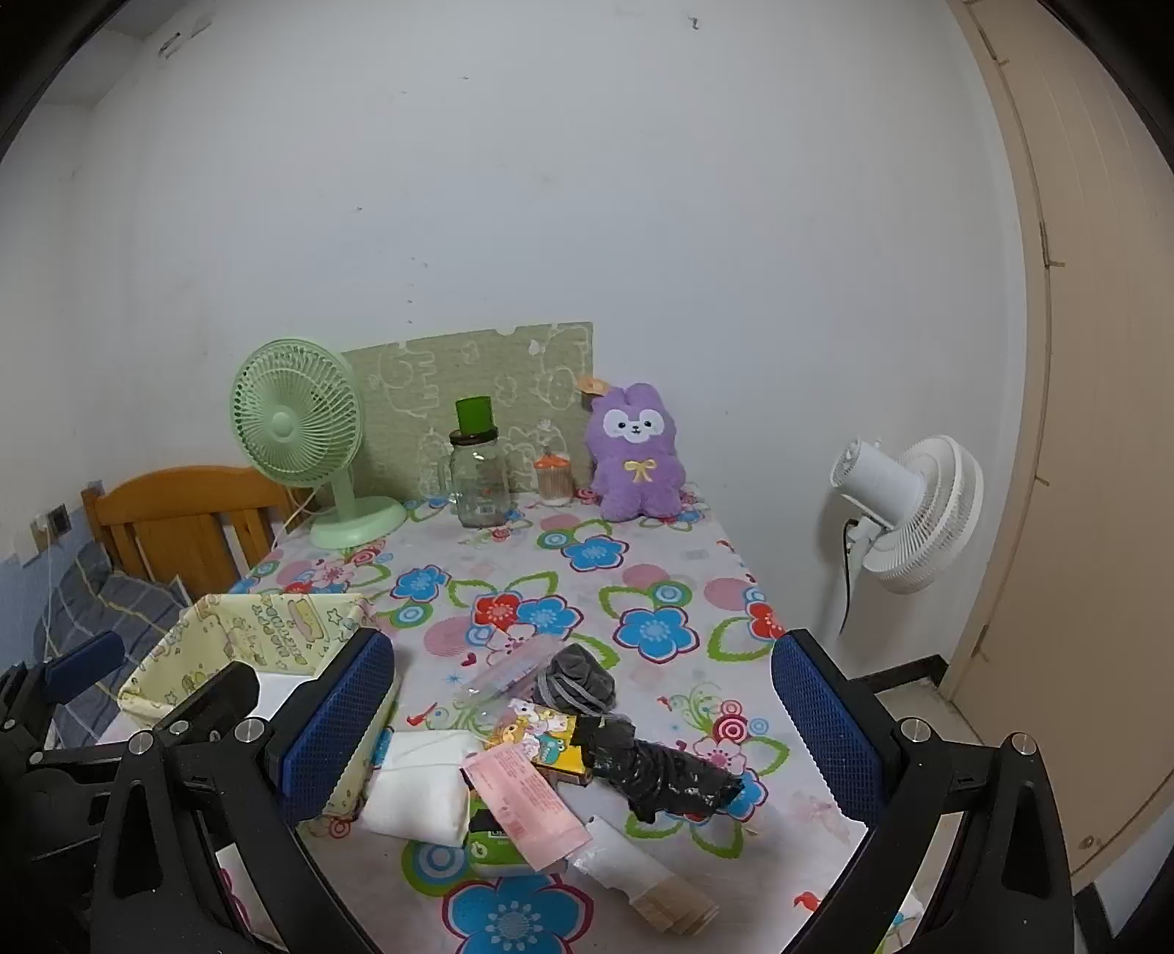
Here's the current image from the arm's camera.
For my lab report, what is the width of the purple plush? 12.1 centimetres.
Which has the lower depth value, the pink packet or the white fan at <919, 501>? The pink packet.
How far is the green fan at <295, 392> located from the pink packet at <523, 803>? 53.1 centimetres.
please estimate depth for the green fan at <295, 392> 48.3 centimetres.
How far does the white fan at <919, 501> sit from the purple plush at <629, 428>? 49.4 centimetres.
